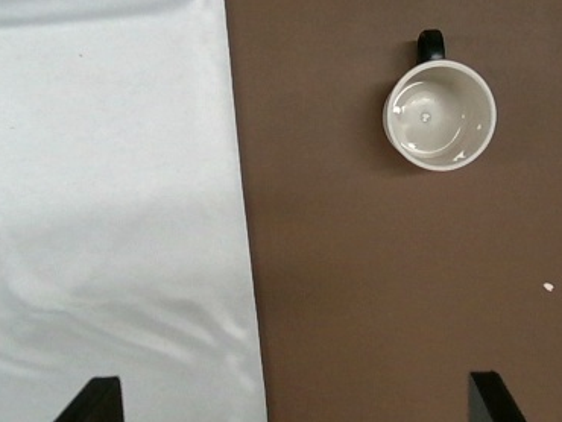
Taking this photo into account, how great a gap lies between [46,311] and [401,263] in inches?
14.53

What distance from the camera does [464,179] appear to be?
1.919ft

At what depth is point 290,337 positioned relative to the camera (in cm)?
62.3

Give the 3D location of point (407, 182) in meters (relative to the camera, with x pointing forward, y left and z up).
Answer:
(0.590, -0.129, 0.029)

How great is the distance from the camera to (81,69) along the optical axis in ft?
1.954

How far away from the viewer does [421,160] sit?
56.6cm

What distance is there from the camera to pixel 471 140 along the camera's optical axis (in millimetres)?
547

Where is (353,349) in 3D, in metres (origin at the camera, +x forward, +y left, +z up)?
(0.620, -0.076, -0.144)

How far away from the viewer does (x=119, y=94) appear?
0.597 meters

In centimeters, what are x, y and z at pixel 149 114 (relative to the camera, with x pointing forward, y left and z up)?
(59.8, 13.1, 9.7)

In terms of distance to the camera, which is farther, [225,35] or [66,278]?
[66,278]

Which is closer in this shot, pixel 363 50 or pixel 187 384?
pixel 363 50

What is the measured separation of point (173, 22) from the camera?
58.2 cm

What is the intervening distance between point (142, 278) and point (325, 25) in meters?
0.318

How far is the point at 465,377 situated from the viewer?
0.615 m

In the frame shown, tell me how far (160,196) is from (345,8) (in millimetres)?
266

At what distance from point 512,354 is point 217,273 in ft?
1.045

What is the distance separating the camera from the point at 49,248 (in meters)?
0.625

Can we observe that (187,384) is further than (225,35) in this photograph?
Yes

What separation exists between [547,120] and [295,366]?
0.363m

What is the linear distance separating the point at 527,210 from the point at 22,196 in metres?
0.515
